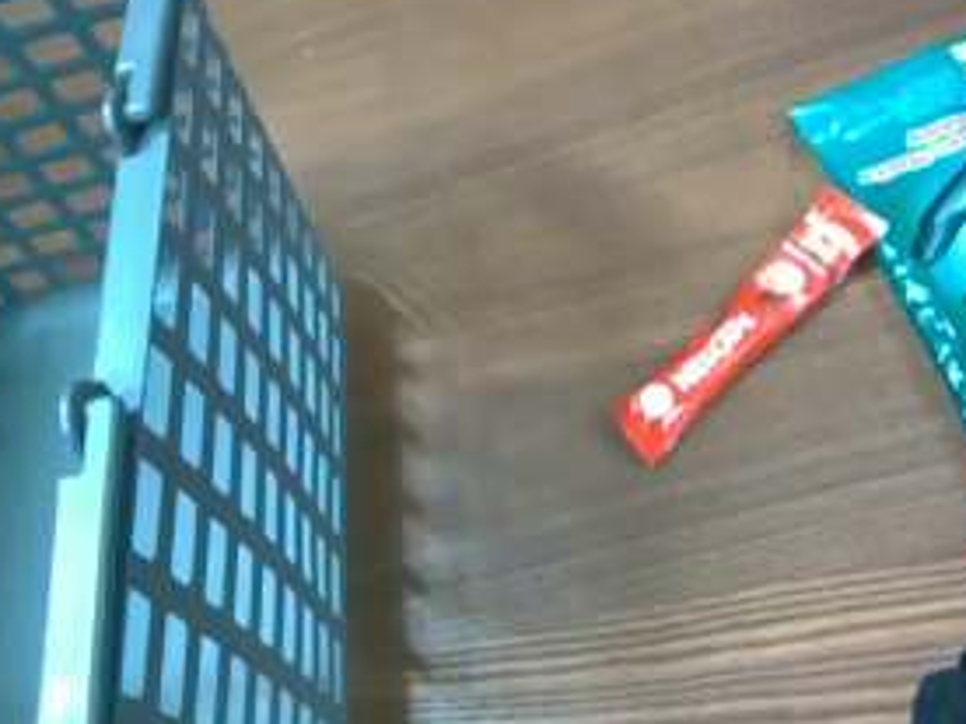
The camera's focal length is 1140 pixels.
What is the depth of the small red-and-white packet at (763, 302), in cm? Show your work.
True size: about 15.2 cm
Endpoints: (628, 438), (859, 208)
Apparent size = sqrt((859 - 628)^2 + (438 - 208)^2) = 326 px
Distance from the camera = focal length * true size / apparent size = 1140 * 15.2 / 326 = 53.2 cm
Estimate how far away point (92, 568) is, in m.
0.26
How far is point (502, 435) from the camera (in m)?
0.55
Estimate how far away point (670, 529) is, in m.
0.49
